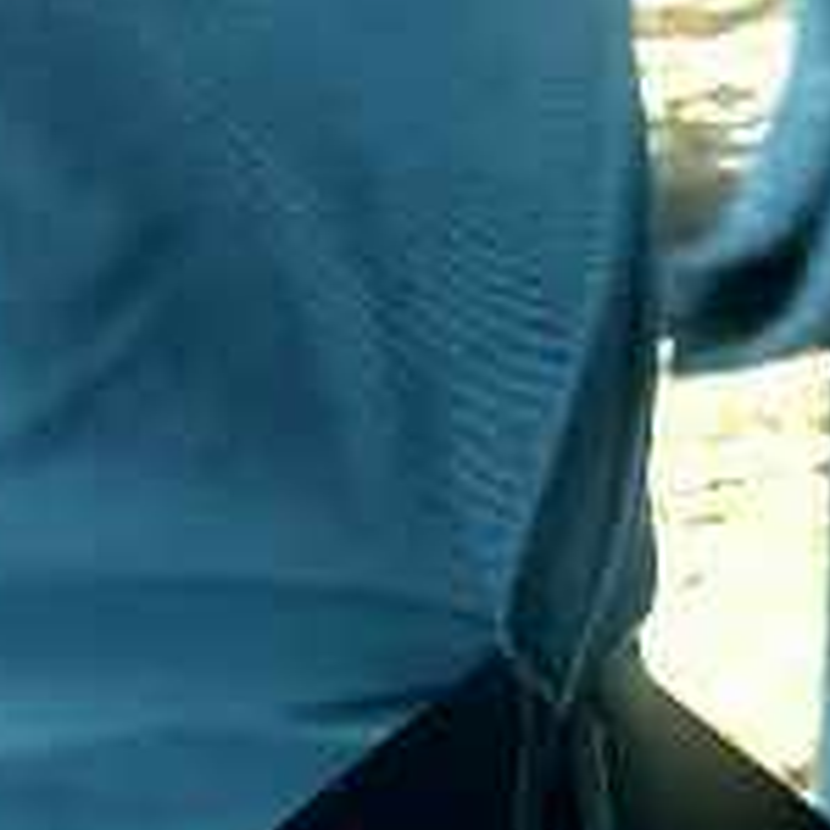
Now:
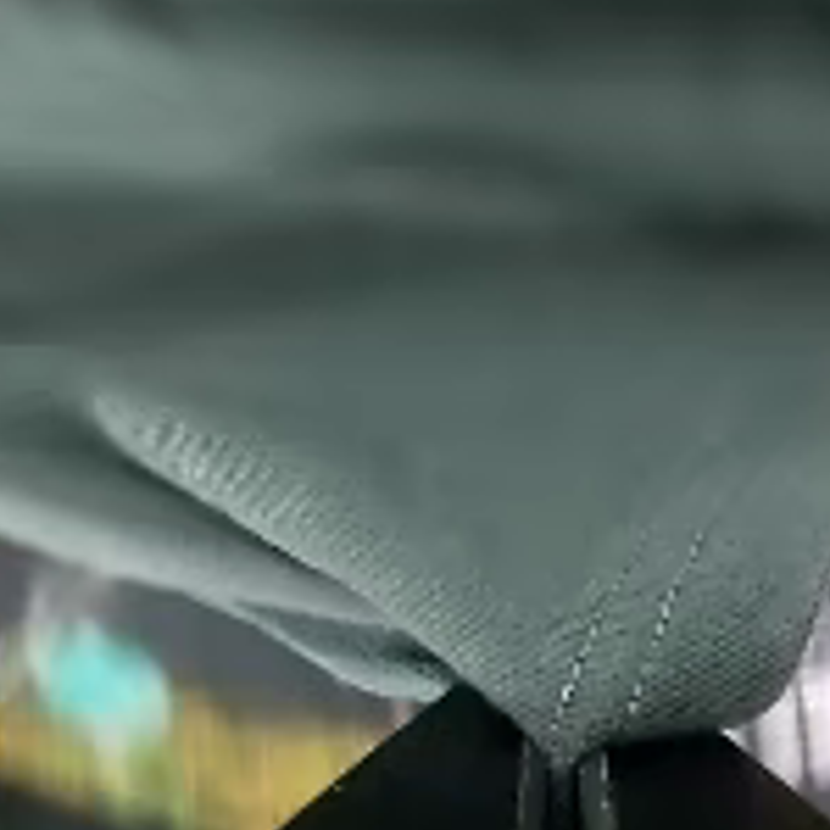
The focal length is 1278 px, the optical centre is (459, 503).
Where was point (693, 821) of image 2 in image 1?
on the gripper
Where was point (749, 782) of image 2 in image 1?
on the gripper
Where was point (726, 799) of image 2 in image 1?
on the gripper
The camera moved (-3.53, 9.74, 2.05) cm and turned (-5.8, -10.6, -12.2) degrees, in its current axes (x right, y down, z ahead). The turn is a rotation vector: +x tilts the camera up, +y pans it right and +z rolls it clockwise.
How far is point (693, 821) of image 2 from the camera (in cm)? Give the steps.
Same point in image 1: it moves with the camera, so can't triangulate
Estimated depth ~ 11.7 cm
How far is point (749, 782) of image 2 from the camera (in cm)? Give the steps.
Same point in image 1: it moves with the camera, so can't triangulate
Estimated depth ~ 12.7 cm
